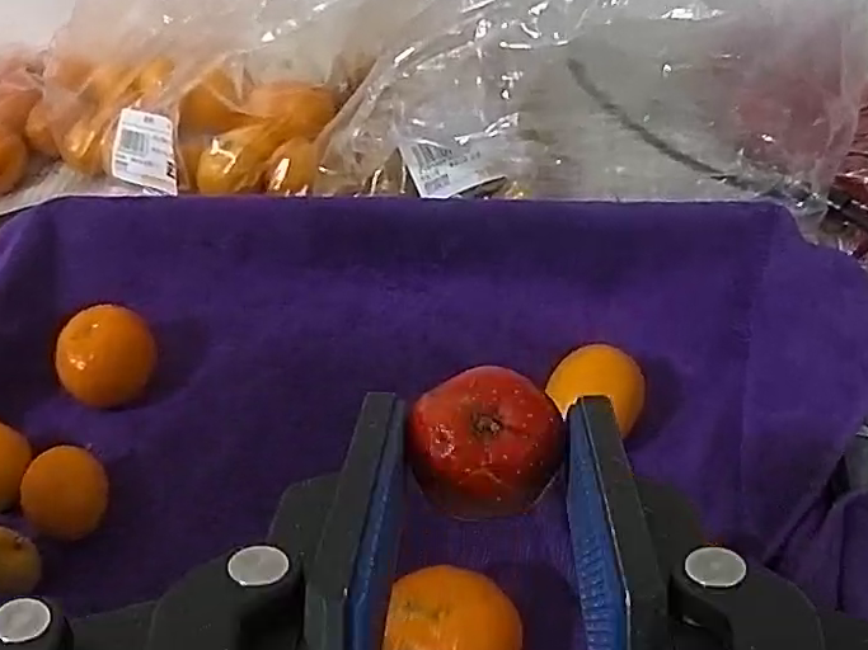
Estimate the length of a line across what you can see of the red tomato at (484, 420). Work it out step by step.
Real span: about 2.3 cm
Edges: (484, 366), (484, 514)
Span in pixels = 514 - 366 = 148 px
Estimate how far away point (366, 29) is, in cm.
35.1
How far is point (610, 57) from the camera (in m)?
0.28
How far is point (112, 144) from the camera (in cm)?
37.9
